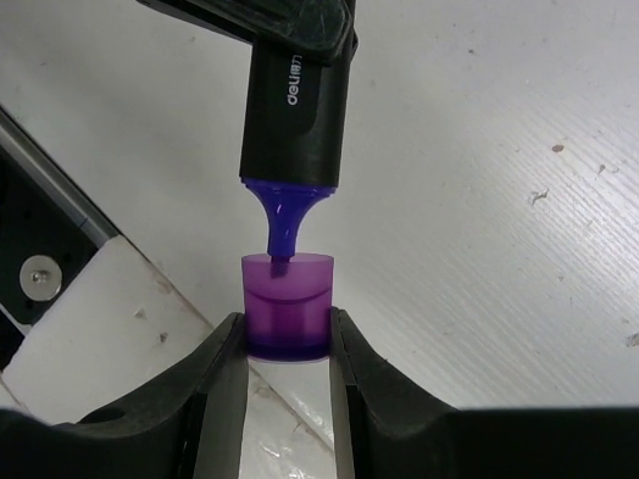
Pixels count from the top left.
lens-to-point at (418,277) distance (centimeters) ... 27.0
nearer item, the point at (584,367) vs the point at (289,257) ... point at (289,257)
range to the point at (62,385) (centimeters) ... 29.8
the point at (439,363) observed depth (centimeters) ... 26.6
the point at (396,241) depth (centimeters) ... 27.2
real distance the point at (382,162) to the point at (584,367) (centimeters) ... 15.5
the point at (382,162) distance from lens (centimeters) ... 27.5
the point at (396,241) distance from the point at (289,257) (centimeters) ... 14.3
